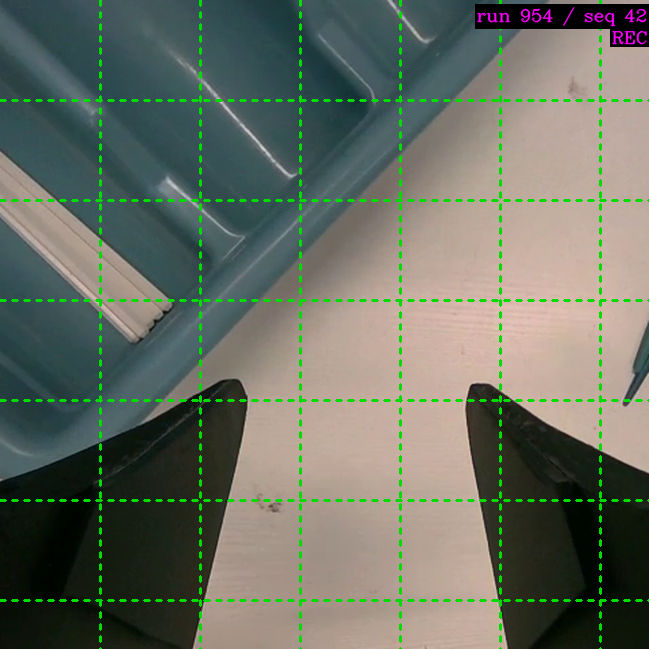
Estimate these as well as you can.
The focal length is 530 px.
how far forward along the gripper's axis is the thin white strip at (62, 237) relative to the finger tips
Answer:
0.138 m.
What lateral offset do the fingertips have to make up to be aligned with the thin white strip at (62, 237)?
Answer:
Left 0.165 m.
